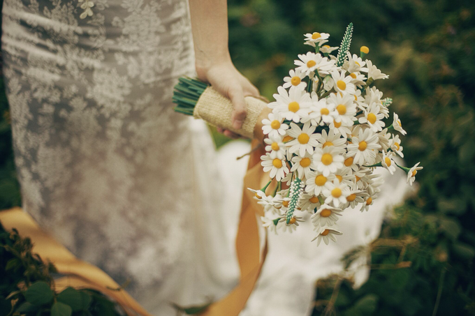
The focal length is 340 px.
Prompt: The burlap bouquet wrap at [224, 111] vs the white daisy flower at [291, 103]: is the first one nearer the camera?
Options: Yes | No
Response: No

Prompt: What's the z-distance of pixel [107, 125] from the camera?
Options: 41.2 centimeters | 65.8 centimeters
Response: 65.8 centimeters

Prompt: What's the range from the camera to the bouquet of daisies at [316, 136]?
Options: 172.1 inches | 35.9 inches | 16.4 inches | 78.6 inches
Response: 16.4 inches

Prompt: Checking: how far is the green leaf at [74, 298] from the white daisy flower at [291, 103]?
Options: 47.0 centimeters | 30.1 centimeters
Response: 47.0 centimeters

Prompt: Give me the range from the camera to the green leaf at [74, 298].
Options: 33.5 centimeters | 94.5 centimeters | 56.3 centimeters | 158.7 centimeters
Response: 56.3 centimeters

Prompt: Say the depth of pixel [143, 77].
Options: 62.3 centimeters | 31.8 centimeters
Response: 62.3 centimeters

